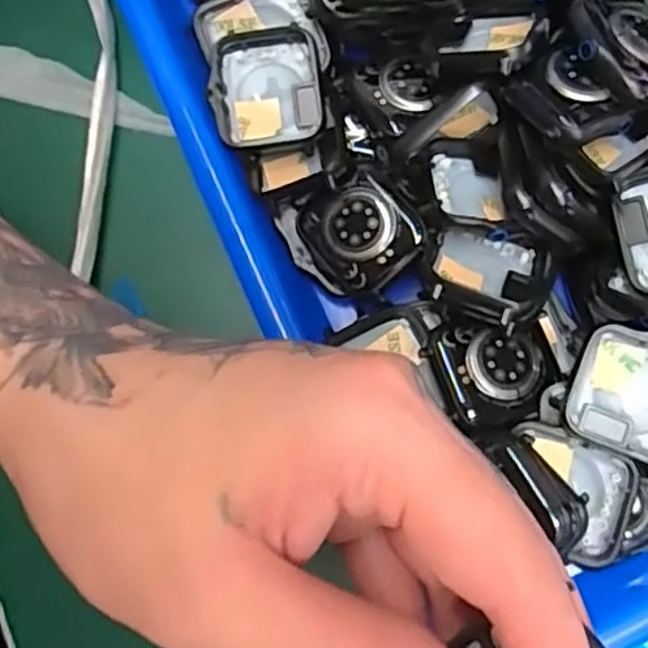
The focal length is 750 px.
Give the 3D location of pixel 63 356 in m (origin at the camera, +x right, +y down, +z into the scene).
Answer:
(-0.055, 0.006, 0.172)

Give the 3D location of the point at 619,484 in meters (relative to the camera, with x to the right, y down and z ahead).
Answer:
(0.095, 0.050, 0.232)

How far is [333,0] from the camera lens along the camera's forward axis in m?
0.250

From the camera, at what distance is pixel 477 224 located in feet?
0.768

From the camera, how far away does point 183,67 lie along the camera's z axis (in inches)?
10.58

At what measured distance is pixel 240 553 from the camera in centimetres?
15.1

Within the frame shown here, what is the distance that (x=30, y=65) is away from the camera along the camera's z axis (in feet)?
0.993

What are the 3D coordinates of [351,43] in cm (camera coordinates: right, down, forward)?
(1.2, -10.7, 27.5)

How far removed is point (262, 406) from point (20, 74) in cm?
21.8

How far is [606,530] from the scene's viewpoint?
231 mm

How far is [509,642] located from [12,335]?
0.123 m

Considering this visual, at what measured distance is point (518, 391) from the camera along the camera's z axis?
0.780 feet

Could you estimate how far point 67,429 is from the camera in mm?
162

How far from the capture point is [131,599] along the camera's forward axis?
15.5 centimetres

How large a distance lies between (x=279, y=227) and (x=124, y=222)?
8.6 centimetres
